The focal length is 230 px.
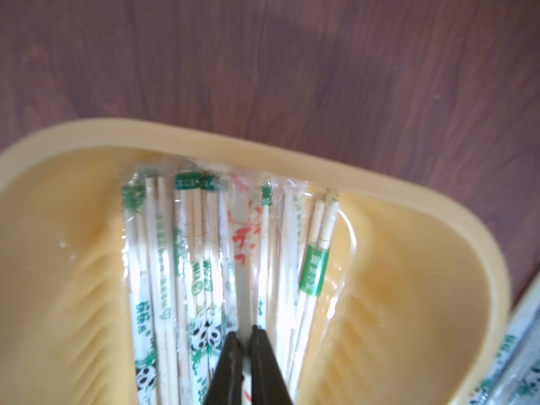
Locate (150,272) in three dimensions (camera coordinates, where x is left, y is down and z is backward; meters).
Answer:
(0.067, 0.036, -0.120)

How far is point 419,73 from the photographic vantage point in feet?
0.37

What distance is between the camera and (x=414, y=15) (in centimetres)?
10.7

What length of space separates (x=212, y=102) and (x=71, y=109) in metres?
0.07

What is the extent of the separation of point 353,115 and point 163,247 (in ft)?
0.38

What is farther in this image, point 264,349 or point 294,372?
point 294,372

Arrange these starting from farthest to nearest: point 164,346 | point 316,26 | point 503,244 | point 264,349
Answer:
point 503,244, point 164,346, point 316,26, point 264,349

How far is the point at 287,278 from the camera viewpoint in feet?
0.40

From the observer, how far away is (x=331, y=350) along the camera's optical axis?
0.482 feet

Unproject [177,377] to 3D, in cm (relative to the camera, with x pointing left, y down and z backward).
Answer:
(5.5, 9.7, -12.9)

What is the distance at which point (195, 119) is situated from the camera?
0.11m

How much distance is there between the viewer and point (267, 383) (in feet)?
0.21

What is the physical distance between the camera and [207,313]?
0.13m

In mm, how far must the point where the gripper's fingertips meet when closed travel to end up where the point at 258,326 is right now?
7

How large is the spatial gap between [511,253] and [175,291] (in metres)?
0.20

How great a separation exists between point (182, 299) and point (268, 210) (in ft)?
0.23

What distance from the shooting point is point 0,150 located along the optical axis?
0.332 ft

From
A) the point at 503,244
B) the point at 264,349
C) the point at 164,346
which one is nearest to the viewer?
the point at 264,349

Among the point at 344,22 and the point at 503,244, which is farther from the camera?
the point at 503,244

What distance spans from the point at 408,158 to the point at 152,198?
134 mm

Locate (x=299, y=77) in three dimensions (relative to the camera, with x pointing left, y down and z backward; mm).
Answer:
(-13, -55, -109)

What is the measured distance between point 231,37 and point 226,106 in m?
0.03

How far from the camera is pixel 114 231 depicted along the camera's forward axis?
0.12 meters

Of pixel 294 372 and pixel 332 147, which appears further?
pixel 294 372

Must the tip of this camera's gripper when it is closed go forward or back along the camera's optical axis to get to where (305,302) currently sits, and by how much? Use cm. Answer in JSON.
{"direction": "forward", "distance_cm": 3.3}

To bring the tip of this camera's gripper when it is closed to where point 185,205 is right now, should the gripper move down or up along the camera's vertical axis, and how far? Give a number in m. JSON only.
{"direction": "up", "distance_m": 0.050}

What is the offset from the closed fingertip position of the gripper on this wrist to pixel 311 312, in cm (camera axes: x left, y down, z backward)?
(-3.2, 0.6, -3.6)
